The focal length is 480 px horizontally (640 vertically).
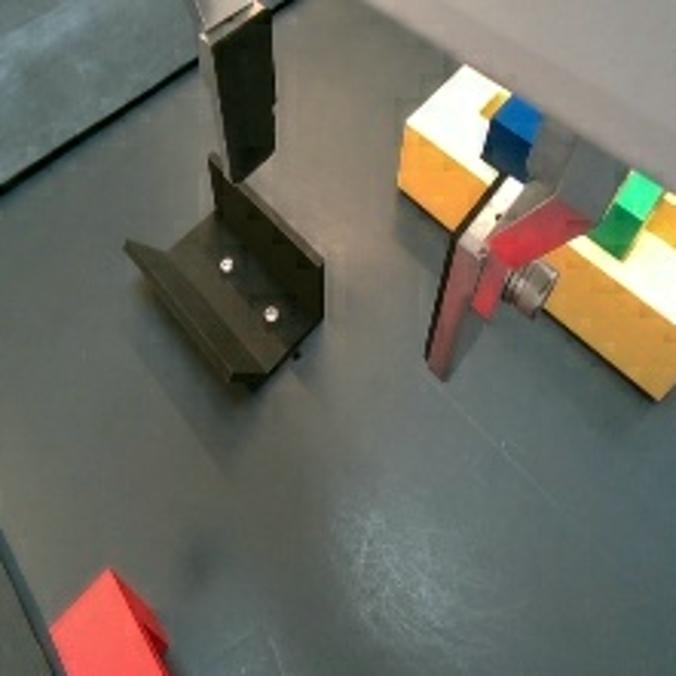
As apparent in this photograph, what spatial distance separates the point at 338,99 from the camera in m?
0.477

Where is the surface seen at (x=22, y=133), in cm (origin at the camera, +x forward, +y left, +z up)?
(40.2, 27.7, 13.5)

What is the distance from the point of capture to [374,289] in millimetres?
374

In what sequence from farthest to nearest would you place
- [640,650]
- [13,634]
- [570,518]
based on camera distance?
[570,518] → [640,650] → [13,634]

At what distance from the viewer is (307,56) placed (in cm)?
50.6

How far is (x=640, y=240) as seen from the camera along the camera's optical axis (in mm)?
331

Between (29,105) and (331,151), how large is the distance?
0.270 metres

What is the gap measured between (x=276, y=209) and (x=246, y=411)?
0.147 meters

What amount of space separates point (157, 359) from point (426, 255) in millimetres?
218

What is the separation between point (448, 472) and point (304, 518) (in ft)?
0.312

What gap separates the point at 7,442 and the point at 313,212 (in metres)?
0.261

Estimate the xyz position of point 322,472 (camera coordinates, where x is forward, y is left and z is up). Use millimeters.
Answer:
(309, 10, -65)

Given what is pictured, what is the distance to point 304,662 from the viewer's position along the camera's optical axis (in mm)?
261

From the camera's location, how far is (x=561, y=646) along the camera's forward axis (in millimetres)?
270

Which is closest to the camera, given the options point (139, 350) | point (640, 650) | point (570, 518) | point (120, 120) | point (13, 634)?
point (13, 634)

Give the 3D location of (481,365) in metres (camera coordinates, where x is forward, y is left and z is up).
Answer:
(0.347, -0.103, -0.015)

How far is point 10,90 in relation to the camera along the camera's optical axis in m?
0.396

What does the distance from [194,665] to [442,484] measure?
16.7cm

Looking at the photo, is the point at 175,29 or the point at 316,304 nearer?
the point at 316,304

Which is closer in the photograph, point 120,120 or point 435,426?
point 435,426

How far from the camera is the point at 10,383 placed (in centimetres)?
32.3

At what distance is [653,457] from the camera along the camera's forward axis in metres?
0.322

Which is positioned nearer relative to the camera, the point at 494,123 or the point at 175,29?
the point at 494,123
